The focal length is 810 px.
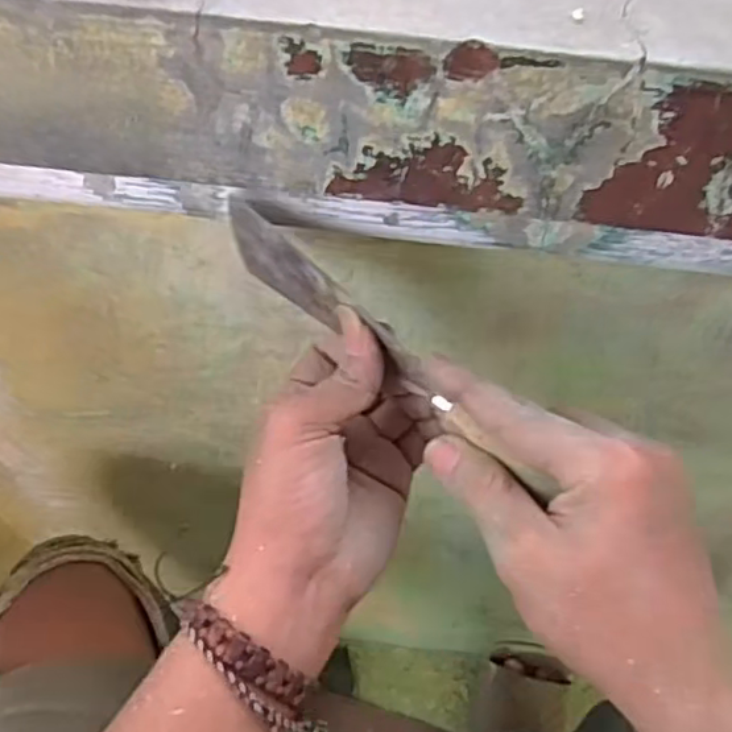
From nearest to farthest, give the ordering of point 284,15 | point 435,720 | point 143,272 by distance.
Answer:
point 284,15
point 143,272
point 435,720

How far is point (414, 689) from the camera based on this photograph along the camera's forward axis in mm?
1015

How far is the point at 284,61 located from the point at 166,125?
0.187 feet

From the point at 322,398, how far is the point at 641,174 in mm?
145

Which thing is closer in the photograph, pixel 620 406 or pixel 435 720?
pixel 620 406

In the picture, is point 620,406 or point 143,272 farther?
point 620,406

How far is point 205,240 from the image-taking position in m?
0.417

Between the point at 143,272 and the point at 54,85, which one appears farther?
the point at 143,272

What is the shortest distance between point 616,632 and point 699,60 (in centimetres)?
18.0

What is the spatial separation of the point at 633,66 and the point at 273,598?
222 mm

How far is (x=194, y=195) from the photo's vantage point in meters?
0.332

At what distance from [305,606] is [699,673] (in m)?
0.139

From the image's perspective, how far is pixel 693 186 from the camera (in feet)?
0.938

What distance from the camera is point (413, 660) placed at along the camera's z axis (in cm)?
102.5

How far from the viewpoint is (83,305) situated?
1.562ft

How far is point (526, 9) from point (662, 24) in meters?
0.044

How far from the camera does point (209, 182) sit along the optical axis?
31.8 centimetres

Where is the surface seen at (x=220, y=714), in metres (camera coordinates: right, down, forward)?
(-0.052, 0.126, 0.295)

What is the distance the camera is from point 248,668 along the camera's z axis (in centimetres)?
29.7

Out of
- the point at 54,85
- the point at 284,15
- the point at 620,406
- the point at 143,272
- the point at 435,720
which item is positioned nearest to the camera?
the point at 284,15

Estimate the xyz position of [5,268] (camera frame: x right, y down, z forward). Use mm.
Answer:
(-201, -55, 454)

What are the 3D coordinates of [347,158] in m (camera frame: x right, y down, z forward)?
(-0.007, -0.077, 0.297)

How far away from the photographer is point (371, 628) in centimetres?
103.8
